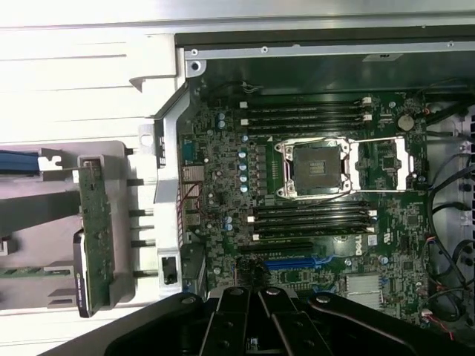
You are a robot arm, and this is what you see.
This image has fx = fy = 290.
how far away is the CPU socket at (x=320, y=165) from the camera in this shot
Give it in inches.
14.1 in
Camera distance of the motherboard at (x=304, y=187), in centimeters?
35.8 cm
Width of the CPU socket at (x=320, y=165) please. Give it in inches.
2.8 in
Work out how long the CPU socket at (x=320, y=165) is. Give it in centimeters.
13.9 cm
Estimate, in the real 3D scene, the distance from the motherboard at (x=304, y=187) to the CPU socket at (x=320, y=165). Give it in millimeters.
34 mm
